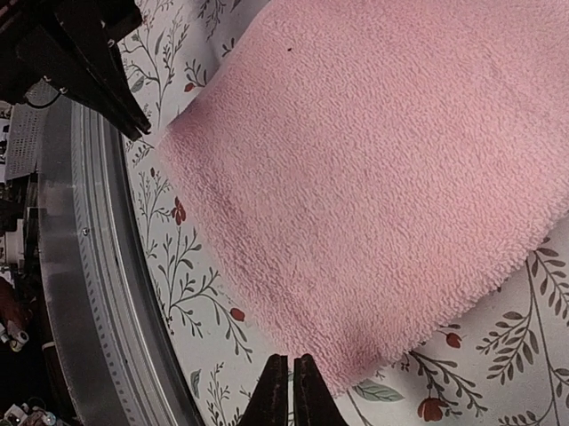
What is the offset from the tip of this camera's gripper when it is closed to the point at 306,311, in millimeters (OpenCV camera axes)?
(7, -11, 25)

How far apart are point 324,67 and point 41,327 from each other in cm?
99.1

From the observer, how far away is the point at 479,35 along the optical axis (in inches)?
3.02

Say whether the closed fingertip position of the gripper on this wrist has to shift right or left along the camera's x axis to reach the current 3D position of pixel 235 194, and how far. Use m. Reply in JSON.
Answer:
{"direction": "left", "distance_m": 0.025}

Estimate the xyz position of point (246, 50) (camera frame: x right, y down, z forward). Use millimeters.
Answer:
(-20, -80, 135)

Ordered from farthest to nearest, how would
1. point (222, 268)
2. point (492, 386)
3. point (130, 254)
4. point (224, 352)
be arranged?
point (130, 254) → point (224, 352) → point (222, 268) → point (492, 386)

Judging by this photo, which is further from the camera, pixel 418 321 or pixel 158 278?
pixel 158 278

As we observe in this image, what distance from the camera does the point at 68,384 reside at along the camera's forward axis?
1.536ft

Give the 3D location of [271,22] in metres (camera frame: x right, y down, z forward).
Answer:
(-0.007, -0.090, 0.126)

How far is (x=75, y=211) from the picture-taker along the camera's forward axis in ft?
1.128

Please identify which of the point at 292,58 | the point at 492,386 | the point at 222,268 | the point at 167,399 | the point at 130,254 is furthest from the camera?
the point at 130,254

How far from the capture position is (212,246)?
0.146 meters

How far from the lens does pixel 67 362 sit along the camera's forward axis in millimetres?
449

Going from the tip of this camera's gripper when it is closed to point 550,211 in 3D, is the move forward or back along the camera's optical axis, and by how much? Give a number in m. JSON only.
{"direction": "back", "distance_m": 0.030}

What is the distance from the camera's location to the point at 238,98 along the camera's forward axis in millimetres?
139

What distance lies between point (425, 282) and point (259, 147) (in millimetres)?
88

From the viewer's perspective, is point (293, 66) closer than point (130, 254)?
Yes

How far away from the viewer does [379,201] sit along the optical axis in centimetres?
10.1

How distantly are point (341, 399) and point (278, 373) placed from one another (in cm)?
6.3

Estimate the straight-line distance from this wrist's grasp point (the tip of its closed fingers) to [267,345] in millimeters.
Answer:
55

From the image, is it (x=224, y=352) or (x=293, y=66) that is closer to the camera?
(x=293, y=66)

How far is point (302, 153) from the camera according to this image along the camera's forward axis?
120mm

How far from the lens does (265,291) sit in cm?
12.9

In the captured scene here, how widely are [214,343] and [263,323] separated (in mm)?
59

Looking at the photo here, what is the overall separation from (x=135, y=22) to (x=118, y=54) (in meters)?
0.029

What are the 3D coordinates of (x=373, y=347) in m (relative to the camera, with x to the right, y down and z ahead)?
(0.032, 0.050, 0.100)

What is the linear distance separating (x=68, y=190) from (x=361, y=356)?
46.6 cm
